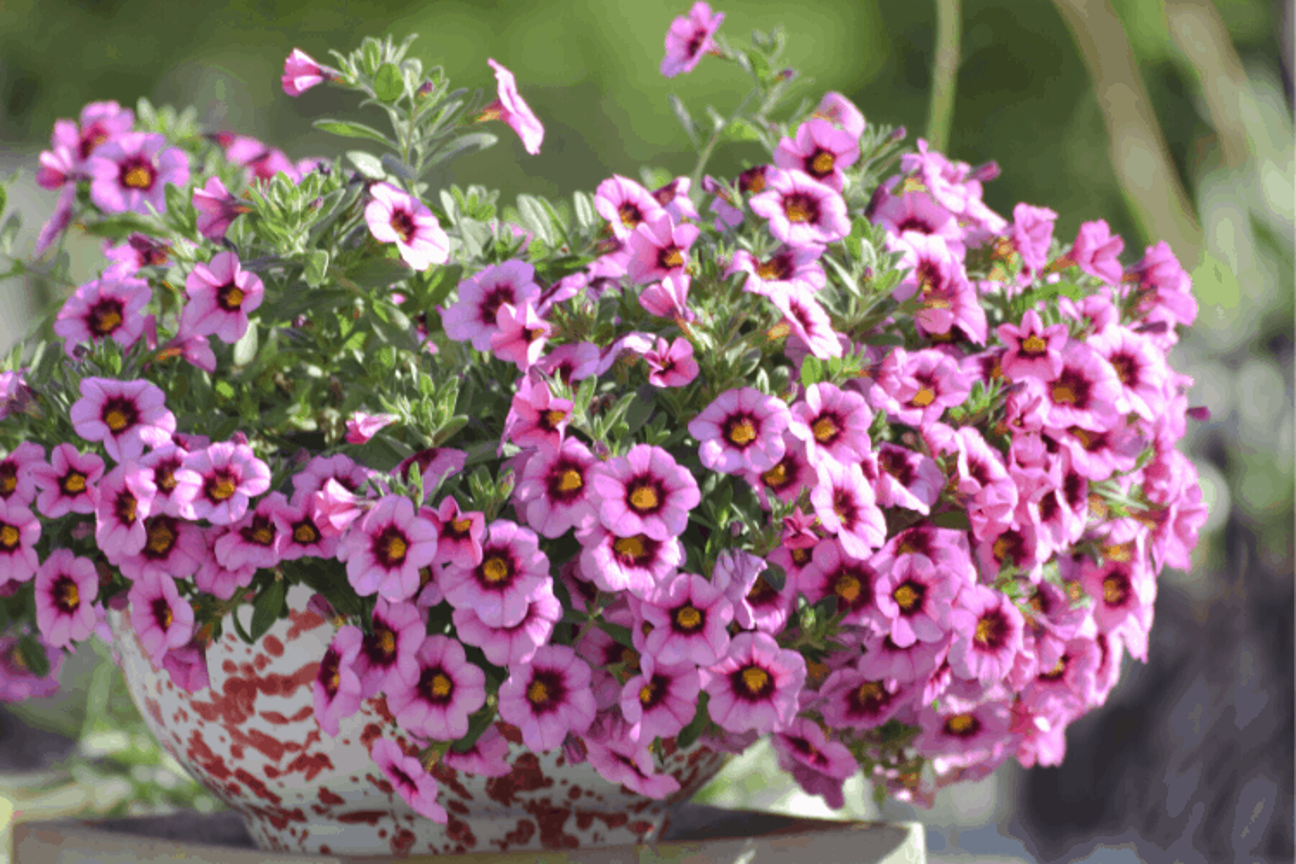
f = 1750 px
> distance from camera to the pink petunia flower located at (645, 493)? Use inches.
16.7 inches
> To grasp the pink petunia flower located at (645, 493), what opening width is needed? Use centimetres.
2.6 centimetres
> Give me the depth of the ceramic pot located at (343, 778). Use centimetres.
48.4 centimetres
